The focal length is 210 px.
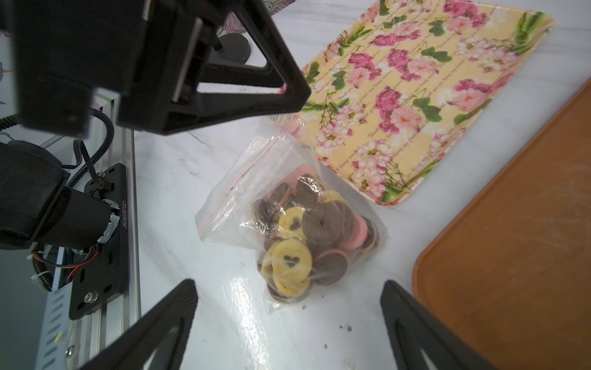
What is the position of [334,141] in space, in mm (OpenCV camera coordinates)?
(55, -40, 249)

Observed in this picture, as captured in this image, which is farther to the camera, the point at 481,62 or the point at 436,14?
the point at 436,14

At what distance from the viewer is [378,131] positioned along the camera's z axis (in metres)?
0.238

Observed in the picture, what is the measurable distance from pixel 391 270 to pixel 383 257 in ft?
0.035

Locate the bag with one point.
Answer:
[256,179]

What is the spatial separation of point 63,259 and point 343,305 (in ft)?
1.160

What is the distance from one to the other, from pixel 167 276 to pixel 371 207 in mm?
233

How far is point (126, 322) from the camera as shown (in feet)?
0.724

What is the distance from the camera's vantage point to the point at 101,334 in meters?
0.222

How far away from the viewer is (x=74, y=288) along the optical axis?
24.7 centimetres

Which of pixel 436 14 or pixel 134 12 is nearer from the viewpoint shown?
pixel 134 12

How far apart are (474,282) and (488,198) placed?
6.9 cm

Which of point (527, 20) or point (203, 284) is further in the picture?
point (527, 20)

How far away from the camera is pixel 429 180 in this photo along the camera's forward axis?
0.661ft

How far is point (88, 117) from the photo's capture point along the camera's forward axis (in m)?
0.068

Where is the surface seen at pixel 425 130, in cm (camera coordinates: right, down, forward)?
(14.9, -4.7, 22.5)

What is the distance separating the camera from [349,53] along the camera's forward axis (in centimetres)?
31.2

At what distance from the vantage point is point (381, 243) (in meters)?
0.188

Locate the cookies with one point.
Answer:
(323, 230)
